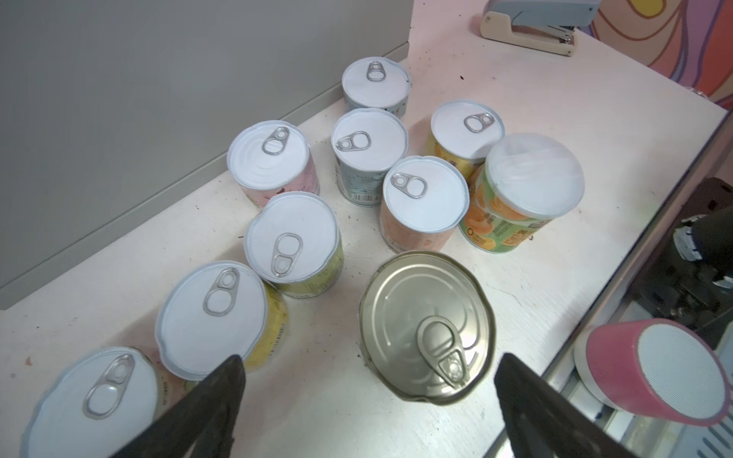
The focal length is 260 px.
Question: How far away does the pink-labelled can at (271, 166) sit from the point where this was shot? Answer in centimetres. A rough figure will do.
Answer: I'd estimate 23 cm.

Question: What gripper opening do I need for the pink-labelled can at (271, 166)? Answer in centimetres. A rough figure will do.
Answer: My estimate is 7 cm.

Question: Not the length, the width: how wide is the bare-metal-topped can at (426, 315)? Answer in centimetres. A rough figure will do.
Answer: Roughly 7 cm.

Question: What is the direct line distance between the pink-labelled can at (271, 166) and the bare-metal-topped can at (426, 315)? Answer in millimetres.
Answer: The distance is about 181 mm.

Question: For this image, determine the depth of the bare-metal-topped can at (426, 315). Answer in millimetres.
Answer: That's 139 mm.

